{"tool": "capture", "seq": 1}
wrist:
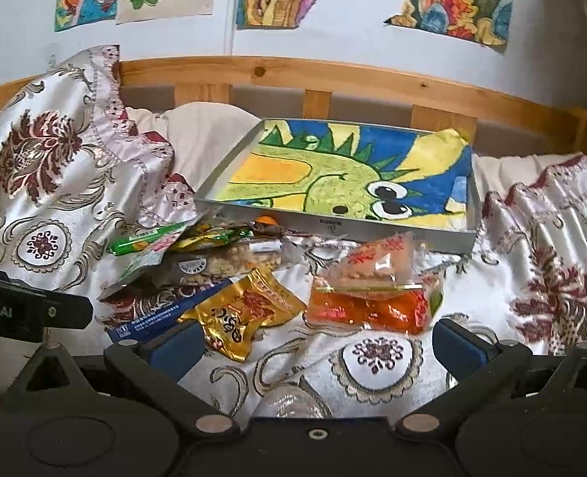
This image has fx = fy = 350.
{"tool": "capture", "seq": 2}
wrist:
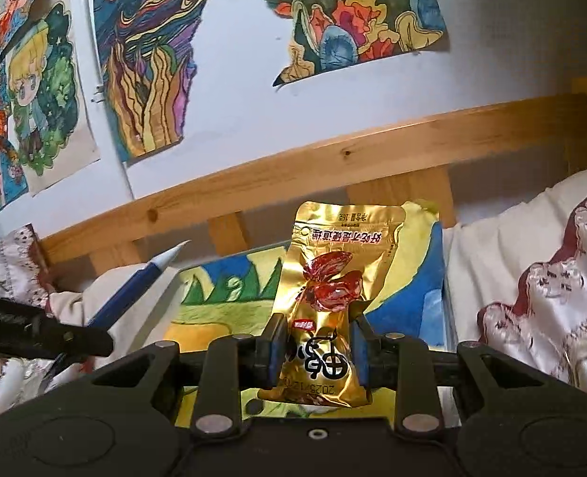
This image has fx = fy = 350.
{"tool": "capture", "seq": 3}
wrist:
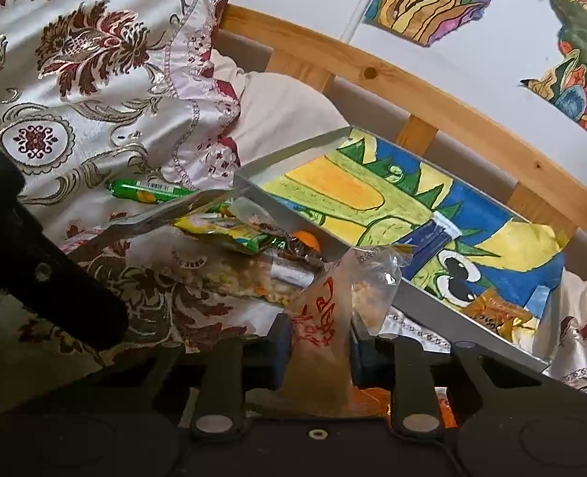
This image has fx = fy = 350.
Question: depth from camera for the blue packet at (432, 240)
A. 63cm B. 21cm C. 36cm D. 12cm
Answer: C

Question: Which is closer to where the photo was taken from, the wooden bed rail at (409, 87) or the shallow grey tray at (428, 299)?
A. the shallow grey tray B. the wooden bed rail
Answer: A

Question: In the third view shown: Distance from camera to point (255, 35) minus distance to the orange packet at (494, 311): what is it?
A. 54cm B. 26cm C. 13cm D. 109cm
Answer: B

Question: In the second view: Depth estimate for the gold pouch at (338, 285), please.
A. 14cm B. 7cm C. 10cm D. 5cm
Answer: A

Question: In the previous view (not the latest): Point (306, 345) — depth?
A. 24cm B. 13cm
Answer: B

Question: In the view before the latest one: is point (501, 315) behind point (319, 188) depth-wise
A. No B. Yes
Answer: A

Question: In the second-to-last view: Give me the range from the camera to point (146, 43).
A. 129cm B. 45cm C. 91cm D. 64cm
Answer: B

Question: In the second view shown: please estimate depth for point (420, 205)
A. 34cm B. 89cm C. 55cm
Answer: A

